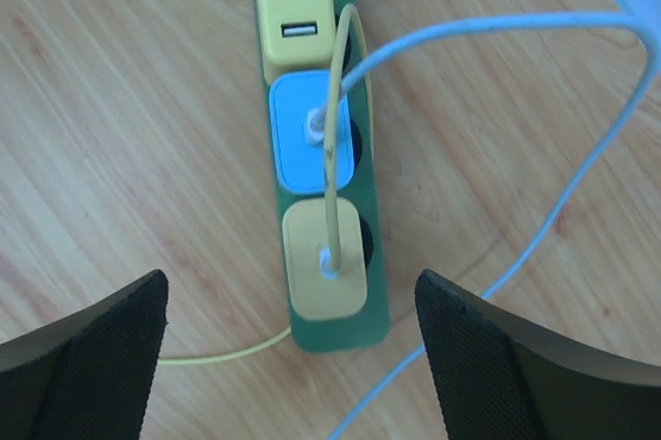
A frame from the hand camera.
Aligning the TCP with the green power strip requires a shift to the right.
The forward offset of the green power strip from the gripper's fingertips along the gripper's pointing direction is 1.3 cm.
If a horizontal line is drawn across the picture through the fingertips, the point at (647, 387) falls below it.
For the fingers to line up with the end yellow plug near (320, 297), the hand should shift 1.0 cm right.
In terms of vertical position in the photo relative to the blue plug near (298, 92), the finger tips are further down.
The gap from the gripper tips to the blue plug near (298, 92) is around 6.5 cm.
